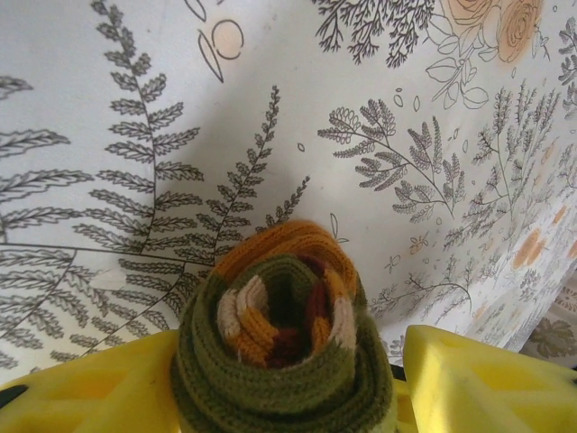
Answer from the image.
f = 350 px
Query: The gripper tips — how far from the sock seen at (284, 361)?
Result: 19 mm, roughly.
